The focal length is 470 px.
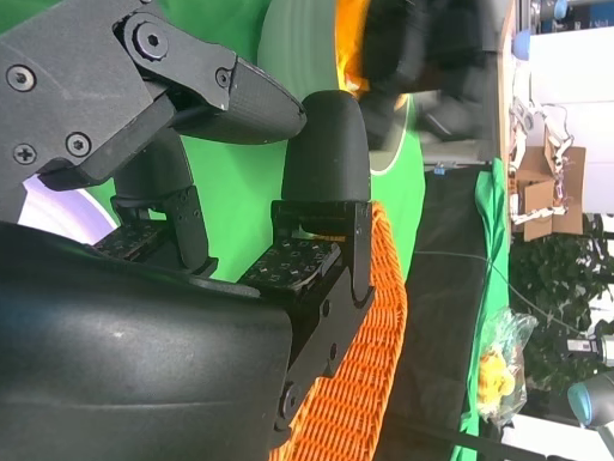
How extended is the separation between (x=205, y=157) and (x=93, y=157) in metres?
0.244

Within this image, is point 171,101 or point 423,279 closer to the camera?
point 171,101

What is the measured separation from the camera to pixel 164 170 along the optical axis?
16.2 cm

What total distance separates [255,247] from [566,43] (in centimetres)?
219.4

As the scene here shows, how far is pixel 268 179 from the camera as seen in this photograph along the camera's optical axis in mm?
399

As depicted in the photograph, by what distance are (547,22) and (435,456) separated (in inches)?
93.91

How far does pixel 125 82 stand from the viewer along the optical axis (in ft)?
0.324

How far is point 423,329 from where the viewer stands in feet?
3.412

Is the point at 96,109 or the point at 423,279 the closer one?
the point at 96,109

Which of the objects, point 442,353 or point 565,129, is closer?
point 442,353

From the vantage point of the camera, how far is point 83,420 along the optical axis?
0.065m

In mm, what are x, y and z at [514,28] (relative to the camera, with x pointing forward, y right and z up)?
(1945, 883, 863)

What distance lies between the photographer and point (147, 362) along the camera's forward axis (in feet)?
0.233

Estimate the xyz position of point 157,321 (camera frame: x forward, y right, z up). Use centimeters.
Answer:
(7.4, -2.4, -1.4)

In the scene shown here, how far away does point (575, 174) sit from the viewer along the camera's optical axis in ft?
7.408

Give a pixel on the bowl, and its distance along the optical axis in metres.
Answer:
(298, 28), 0.305 metres

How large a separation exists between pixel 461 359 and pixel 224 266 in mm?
764

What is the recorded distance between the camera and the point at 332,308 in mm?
139
